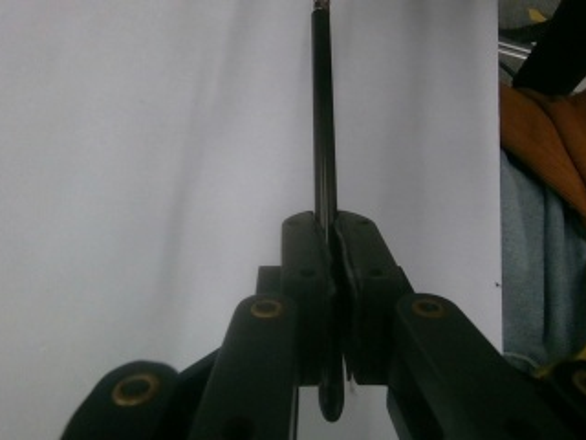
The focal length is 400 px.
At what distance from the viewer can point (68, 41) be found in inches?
7.32

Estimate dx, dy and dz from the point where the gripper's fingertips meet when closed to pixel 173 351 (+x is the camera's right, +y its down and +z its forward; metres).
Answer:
(-0.053, 0.042, 0.035)

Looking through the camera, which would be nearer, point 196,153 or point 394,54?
point 196,153

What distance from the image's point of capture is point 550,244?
10.22 inches

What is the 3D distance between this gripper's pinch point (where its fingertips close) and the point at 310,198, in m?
0.070

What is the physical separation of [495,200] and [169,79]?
171 mm

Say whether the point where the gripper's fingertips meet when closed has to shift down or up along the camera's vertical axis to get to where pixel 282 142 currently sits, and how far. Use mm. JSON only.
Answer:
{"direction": "up", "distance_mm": 44}

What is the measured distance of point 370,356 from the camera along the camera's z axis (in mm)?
78

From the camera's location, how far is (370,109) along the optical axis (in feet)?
0.676

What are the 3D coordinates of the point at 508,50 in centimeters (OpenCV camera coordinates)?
(63.9, -50.3, 117.9)

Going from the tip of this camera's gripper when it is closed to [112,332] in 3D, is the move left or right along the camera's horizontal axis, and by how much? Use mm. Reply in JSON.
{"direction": "left", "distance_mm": 75}

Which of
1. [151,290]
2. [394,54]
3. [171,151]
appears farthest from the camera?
[394,54]

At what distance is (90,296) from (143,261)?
23 mm

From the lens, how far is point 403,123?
0.206 meters

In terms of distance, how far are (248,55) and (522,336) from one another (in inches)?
9.43

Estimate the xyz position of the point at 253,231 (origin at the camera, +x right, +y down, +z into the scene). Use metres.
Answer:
(-0.017, 0.005, 0.171)

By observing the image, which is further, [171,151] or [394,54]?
[394,54]

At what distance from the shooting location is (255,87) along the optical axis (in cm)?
19.7

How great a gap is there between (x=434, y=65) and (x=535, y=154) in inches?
4.18

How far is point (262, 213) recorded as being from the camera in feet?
0.573

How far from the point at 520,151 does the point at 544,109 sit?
0.061 metres

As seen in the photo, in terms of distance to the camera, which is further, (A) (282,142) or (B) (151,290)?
(A) (282,142)

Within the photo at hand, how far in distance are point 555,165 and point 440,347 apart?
25.9 centimetres

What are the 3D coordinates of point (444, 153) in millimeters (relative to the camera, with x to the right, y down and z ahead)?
(77, -34, 204)

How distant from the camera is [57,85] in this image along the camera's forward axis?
17.7 centimetres

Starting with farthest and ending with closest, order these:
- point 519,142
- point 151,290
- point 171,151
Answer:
1. point 519,142
2. point 171,151
3. point 151,290

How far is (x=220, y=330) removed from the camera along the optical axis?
15.4 centimetres
